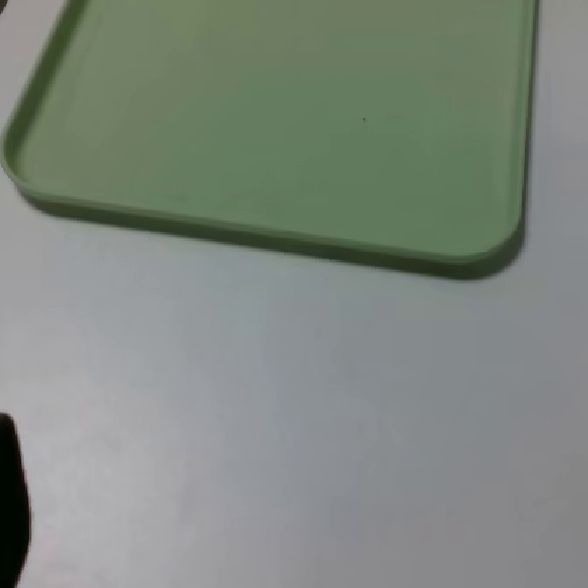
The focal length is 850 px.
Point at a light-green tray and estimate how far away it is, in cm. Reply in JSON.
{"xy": [301, 86], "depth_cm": 45.2}
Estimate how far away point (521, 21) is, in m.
0.479
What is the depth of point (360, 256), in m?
0.403
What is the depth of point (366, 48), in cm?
46.6
